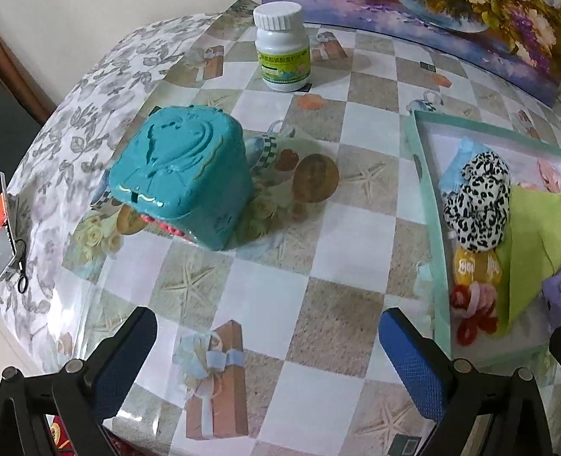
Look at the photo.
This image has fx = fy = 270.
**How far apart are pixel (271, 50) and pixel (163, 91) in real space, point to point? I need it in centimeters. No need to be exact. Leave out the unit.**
16

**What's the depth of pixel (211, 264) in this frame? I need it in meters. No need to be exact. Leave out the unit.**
0.21

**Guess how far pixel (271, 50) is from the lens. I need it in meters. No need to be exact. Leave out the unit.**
0.23

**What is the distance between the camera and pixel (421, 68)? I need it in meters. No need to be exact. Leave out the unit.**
0.29

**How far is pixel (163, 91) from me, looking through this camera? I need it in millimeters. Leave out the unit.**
292

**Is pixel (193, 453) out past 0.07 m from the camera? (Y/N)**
Y.

